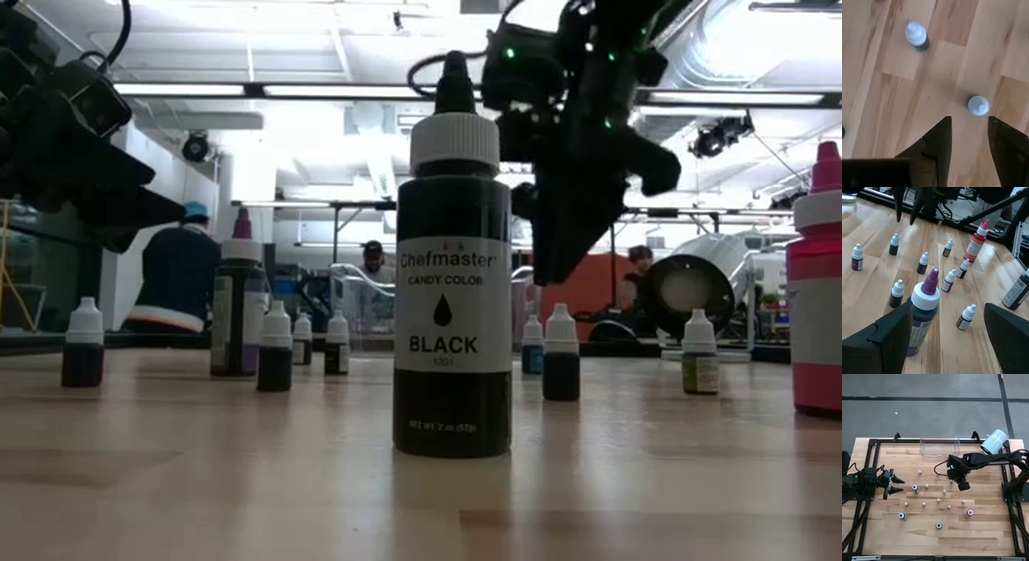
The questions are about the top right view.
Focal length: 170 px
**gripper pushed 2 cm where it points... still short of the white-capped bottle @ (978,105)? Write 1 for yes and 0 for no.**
1

